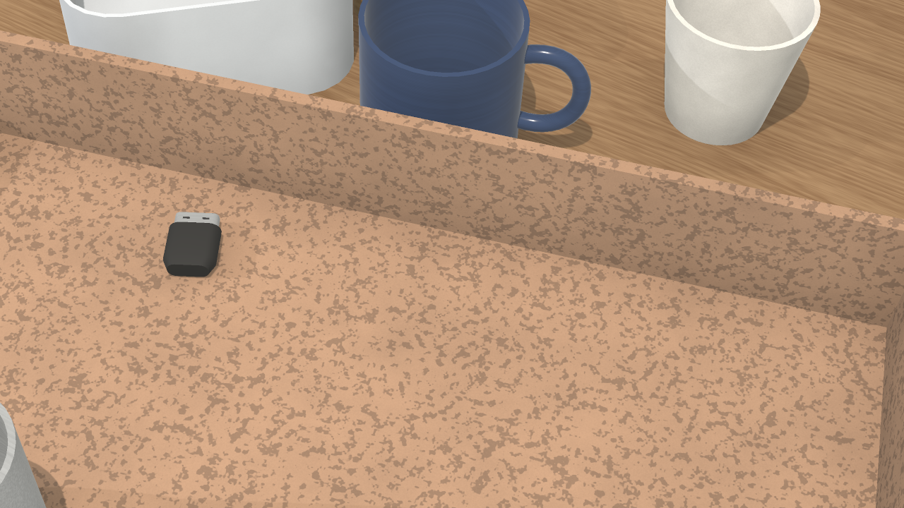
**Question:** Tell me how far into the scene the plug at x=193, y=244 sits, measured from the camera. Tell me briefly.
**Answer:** I'd estimate 69.5 centimetres.

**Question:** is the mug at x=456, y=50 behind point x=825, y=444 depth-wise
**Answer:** Yes

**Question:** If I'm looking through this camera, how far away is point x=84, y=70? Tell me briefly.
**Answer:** Close to 69.9 centimetres.

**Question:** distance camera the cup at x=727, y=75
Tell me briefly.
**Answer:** Depth: 72.3 centimetres.

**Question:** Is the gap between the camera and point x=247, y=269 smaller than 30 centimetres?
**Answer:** No

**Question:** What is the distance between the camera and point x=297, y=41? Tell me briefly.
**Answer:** The camera is 75.6 centimetres from point x=297, y=41.

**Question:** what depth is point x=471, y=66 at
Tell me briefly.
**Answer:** Its depth is about 78.4 centimetres.

